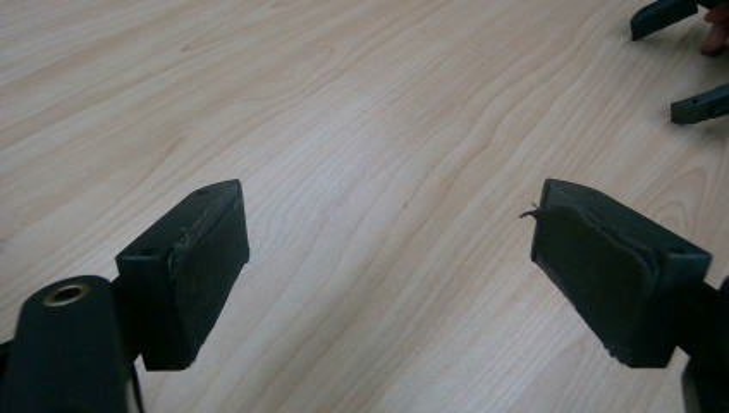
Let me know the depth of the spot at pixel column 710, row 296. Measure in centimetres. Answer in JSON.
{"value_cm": 6.5}
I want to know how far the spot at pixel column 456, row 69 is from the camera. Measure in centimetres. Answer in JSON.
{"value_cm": 27.0}
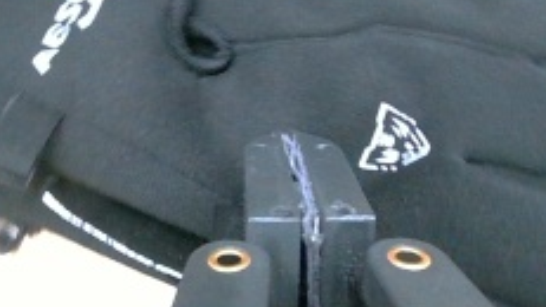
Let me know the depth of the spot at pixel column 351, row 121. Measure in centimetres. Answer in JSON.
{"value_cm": 12.1}
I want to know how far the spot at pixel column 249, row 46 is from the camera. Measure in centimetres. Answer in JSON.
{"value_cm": 13.2}
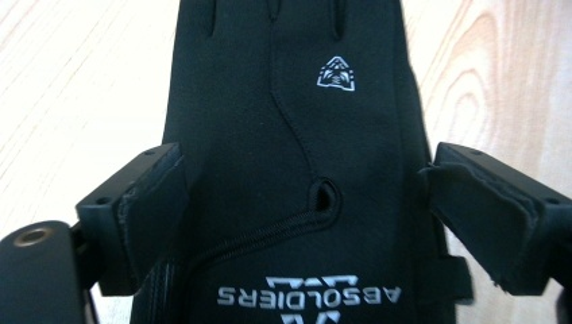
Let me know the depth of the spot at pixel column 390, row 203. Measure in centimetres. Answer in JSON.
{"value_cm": 10.4}
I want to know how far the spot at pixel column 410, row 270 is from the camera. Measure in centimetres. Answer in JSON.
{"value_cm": 9.8}
